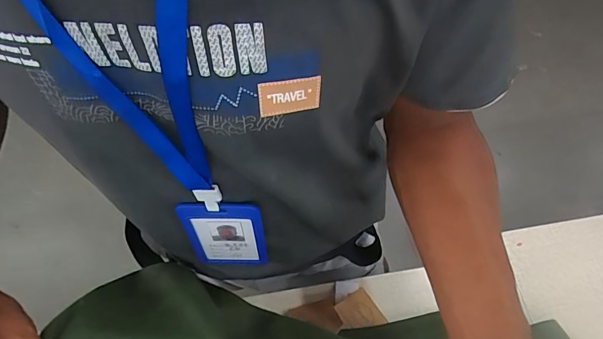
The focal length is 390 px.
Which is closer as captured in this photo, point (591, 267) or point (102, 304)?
point (102, 304)

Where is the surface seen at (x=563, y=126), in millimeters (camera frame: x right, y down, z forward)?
(1043, -172, 1569)

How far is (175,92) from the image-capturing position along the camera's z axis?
0.20 metres

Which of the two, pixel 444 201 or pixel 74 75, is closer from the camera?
pixel 74 75

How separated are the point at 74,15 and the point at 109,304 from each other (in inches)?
10.65

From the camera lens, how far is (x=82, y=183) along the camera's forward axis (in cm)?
144.9

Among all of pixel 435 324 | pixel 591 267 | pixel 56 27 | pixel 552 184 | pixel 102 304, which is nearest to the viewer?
pixel 56 27

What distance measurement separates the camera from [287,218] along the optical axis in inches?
13.27

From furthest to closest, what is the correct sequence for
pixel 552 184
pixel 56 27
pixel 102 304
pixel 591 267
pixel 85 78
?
pixel 552 184, pixel 591 267, pixel 102 304, pixel 85 78, pixel 56 27

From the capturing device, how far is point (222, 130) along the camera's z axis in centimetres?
22.3

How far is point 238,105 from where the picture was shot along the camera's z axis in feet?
0.68

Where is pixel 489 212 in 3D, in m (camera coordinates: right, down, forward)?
(0.150, 0.035, 0.314)

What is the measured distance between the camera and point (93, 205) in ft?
4.77

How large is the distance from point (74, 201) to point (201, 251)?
4.140 ft

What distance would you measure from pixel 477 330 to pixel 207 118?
0.770 feet

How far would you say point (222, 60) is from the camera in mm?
189

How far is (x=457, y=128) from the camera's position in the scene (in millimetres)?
331

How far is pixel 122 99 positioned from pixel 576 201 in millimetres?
1754

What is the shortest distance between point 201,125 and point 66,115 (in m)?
0.08

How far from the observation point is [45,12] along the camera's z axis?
7.02 inches

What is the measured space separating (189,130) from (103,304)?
0.22 m

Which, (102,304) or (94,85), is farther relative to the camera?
(102,304)

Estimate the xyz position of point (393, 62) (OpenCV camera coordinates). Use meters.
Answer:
(0.055, -0.064, 0.236)
